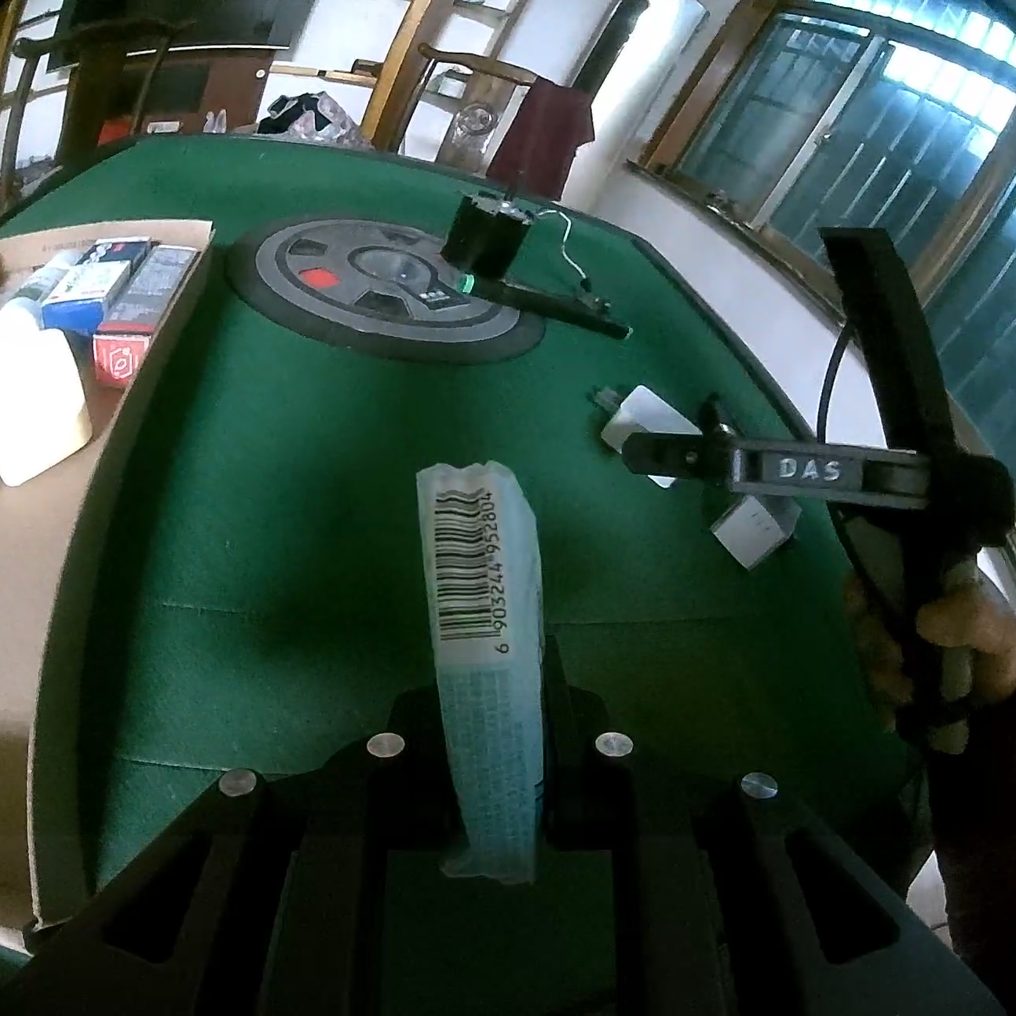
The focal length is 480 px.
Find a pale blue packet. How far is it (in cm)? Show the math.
Position in the image: (480, 566)
Endpoints: (435, 677), (542, 669)
Apparent size = √((542 - 435)² + (677 - 669)²) = 107 px
Actual size ≈ 1.8 cm
Distance = focal length × actual size / apparent size = 480 × 1.8 / 107 = 8.1 cm
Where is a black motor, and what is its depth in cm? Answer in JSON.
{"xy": [487, 232], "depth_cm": 30.2}
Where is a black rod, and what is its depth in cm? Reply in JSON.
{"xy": [554, 303], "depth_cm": 32.4}
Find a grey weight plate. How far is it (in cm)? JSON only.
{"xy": [381, 291], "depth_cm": 26.8}
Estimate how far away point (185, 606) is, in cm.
12.4
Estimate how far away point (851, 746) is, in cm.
19.7
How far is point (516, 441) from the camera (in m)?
0.226
